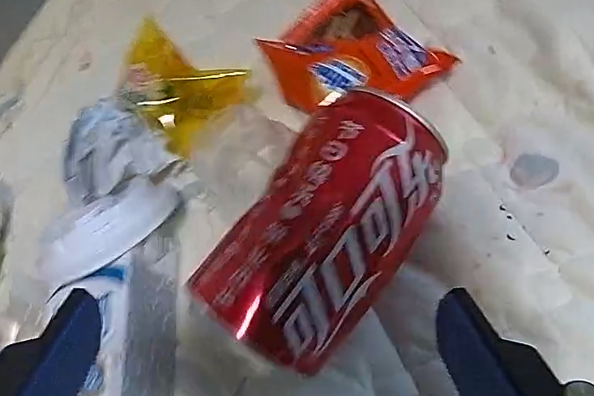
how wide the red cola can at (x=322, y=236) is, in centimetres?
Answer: 6
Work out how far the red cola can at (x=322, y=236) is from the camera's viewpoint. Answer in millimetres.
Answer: 168
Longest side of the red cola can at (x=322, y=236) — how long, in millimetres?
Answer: 104
